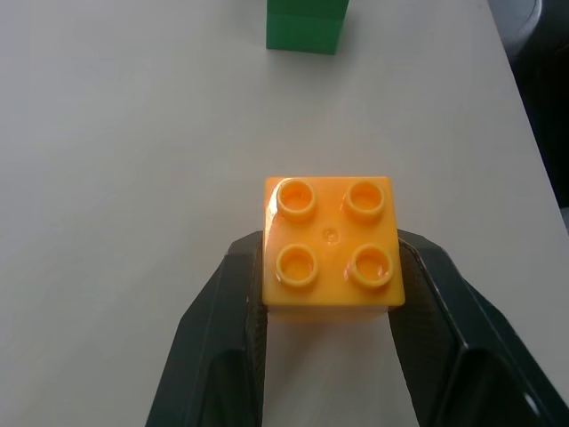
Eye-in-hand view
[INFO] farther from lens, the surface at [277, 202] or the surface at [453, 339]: the surface at [277, 202]
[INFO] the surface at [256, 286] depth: 7.6 cm
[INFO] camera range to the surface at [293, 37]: 15.5 cm
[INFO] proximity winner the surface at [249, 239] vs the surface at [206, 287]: the surface at [206, 287]
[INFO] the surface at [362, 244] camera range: 8.2 cm
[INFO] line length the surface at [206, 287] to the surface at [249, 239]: 2.5 cm
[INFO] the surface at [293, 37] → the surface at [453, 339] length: 14.0 cm
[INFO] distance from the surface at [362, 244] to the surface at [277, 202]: 2.2 cm
